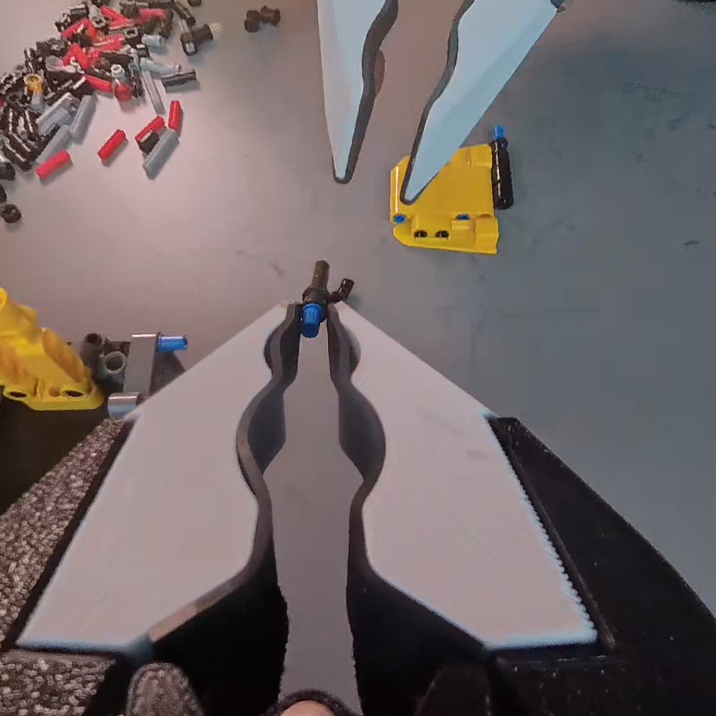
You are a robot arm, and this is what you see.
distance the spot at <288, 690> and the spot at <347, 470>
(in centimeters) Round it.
approx. 7 centimeters
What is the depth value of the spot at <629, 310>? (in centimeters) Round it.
approx. 21 centimeters
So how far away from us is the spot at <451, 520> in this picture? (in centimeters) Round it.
approx. 8 centimeters
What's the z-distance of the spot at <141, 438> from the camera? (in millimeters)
approx. 90 millimeters
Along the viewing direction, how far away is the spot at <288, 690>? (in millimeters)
approx. 159 millimeters
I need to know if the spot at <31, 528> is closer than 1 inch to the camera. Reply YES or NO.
NO
